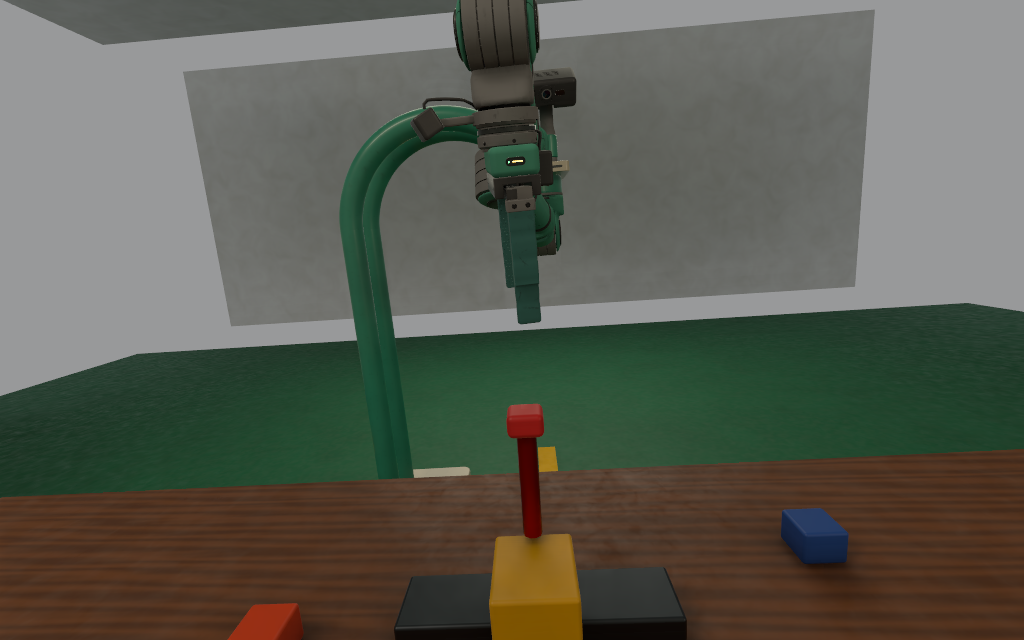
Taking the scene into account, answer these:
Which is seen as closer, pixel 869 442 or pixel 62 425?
pixel 869 442

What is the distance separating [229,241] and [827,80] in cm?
1006.5

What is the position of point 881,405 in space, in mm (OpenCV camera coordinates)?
(2391, 553, 2911)

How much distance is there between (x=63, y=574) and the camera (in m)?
0.590

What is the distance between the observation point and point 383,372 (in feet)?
4.216

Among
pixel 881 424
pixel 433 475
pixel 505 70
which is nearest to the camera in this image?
pixel 505 70

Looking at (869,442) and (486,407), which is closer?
(869,442)

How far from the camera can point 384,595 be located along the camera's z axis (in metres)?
0.516

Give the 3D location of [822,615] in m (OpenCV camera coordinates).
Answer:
(0.311, 0.296, 0.451)

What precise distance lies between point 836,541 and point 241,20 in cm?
719.9

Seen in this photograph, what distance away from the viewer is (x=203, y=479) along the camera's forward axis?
2570mm

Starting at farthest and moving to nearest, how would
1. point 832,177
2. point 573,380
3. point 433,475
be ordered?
point 832,177
point 573,380
point 433,475

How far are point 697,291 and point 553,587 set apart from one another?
7.921 meters

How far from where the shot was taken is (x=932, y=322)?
16.038 ft

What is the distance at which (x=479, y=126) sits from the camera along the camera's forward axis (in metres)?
0.462

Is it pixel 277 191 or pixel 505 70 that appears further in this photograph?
pixel 277 191

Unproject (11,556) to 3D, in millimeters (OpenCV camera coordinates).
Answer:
(-706, 333, 634)

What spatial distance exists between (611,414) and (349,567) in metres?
2.676

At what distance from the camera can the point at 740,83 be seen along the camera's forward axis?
23.040ft

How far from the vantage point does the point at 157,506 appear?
2.417 feet

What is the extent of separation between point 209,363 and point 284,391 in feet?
6.560

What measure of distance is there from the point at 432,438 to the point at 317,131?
6470 mm

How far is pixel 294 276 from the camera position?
782.2 cm
